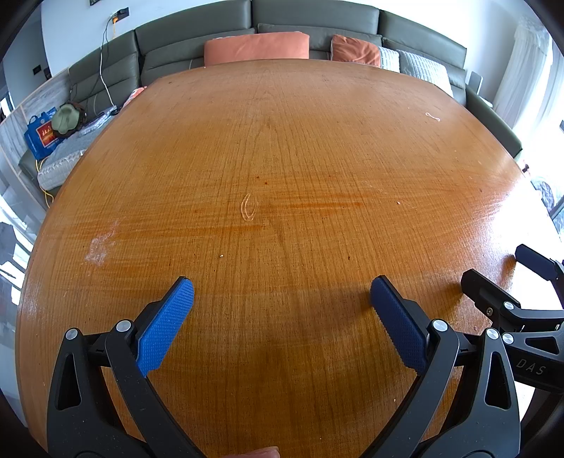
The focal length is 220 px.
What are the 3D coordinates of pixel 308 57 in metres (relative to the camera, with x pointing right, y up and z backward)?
(0.136, 0.901, -0.909)

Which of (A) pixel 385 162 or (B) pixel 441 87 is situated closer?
(A) pixel 385 162

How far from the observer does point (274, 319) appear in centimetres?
11.0

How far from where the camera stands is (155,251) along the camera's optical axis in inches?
5.15

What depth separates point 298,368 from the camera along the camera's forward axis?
94 millimetres

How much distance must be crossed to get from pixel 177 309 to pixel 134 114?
357 millimetres

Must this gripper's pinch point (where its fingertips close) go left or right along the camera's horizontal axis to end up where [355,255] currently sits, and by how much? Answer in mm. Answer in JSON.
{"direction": "right", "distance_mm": 45}

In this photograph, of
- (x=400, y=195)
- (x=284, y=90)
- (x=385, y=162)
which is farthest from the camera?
(x=284, y=90)

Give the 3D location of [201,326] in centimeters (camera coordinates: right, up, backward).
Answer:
(-4.5, -5.6, -10.5)

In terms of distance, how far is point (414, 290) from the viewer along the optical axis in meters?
0.116

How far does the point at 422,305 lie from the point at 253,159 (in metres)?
0.174

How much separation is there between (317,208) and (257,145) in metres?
0.091

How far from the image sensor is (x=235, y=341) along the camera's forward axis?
101 millimetres

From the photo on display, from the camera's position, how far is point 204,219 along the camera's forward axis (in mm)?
146

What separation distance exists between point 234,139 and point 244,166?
0.154ft

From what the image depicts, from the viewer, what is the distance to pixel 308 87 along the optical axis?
29.6cm

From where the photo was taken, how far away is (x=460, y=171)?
192mm

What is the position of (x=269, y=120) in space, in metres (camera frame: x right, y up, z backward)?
(-0.016, 0.118, -0.225)

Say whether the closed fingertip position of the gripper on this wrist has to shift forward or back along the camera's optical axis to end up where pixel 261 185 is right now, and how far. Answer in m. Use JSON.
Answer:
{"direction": "forward", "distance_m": 0.034}

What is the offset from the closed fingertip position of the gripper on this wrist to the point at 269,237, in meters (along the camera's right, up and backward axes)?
(-0.009, 0.027, -0.008)

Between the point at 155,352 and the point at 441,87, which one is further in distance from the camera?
the point at 441,87

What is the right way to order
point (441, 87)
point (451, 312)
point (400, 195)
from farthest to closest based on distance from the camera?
point (441, 87) → point (400, 195) → point (451, 312)

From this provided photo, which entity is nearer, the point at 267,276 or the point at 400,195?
the point at 267,276

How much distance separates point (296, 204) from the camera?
0.154 meters

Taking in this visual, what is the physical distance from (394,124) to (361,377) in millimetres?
276

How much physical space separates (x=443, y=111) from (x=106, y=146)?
0.596m

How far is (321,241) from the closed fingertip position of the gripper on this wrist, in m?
0.035
